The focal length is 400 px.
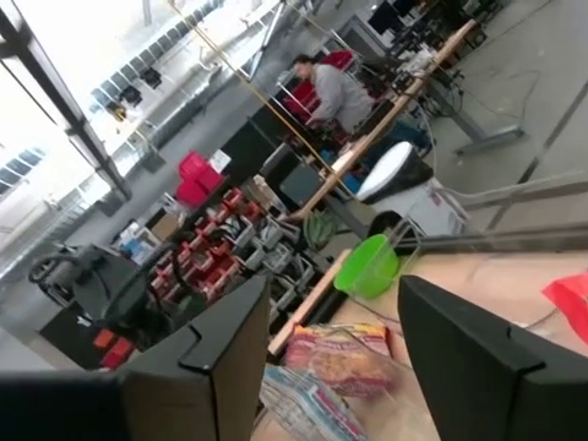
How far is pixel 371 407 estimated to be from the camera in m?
0.441

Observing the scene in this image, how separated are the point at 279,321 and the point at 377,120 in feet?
4.558

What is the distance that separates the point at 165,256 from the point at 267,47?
333.8cm

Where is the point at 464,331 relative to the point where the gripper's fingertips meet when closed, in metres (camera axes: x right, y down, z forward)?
(0.021, 0.001, -0.037)

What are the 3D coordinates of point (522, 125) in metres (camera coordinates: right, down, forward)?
(1.590, -0.661, 2.742)

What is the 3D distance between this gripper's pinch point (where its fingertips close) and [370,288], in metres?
0.529

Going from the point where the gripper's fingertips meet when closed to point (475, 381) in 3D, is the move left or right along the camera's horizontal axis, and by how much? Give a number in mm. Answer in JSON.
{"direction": "right", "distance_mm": 21}

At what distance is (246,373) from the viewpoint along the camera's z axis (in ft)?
0.257

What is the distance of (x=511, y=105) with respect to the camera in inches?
122.09

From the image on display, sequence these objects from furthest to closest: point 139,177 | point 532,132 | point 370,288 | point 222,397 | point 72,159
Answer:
point 139,177, point 72,159, point 532,132, point 370,288, point 222,397

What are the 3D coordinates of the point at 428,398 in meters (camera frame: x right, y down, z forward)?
(0.030, 0.040, 0.088)

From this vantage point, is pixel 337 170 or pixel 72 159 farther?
pixel 72 159

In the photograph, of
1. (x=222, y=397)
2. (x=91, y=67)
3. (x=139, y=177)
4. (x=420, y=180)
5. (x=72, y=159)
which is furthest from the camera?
(x=139, y=177)

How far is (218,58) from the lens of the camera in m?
4.438

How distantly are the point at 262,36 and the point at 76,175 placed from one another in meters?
2.585

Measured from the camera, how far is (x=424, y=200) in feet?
7.367

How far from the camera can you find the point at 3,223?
3724mm

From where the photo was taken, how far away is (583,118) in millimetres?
2243

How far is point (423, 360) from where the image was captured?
0.294ft

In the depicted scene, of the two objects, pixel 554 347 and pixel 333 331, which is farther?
pixel 333 331

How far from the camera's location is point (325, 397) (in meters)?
0.408

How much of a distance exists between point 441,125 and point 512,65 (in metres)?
0.812

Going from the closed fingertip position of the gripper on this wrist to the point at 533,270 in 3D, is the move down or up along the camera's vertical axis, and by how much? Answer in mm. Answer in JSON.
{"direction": "down", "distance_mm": 31}

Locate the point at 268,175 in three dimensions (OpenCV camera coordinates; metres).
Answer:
(-0.152, -0.268, 2.386)

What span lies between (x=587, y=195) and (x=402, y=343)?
176.4 cm

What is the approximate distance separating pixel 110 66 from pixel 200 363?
426.0 cm

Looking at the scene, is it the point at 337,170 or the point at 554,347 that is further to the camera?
the point at 337,170
